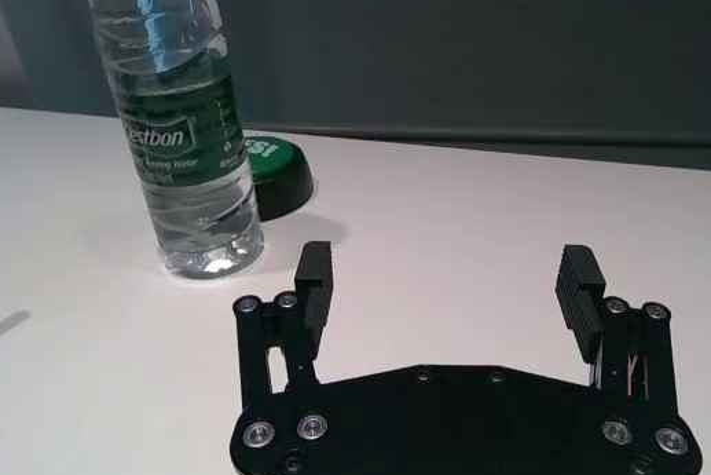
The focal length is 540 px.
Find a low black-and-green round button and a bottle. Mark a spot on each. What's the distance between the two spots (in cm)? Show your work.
Low black-and-green round button: pixel (279, 168), depth ≈ 38.6 cm
Bottle: pixel (161, 44), depth ≈ 25.7 cm
Difference across the image ≈ 6.0 cm
Depth difference = 38.6 - 25.7 = 12.9 cm
Distance = sqrt(difference across the image^2 + depth difference^2) = sqrt(6.0^2 + 12.9^2) = 14.2 cm
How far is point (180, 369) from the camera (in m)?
0.271
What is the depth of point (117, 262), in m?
0.347
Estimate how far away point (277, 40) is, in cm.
89.3
